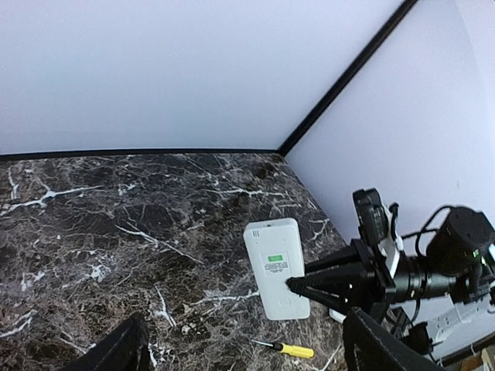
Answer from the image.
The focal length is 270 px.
how much sideways and how much vertical for the gripper to target the yellow-handled screwdriver located at (x=295, y=351)
(A) right: 10 cm / down: 36 cm (B) left: 10 cm / down: 36 cm (C) right: 10 cm / up: 36 cm (D) left: 10 cm / up: 36 cm
(A) right: 10 cm / down: 36 cm
How far must you still advance to be level with the yellow-handled screwdriver located at (x=295, y=351)?
(A) 20 cm (B) 65 cm (C) 36 cm
(A) 20 cm
How far forward of the tool tip is the white remote located at (x=272, y=241), along the tool axis?
(A) 28 cm (B) 95 cm (C) 15 cm (D) 51 cm
(C) 15 cm
Is the white remote located at (x=272, y=241) on the left or right of the gripper as seen in the photo?
(A) right (B) left
(A) right
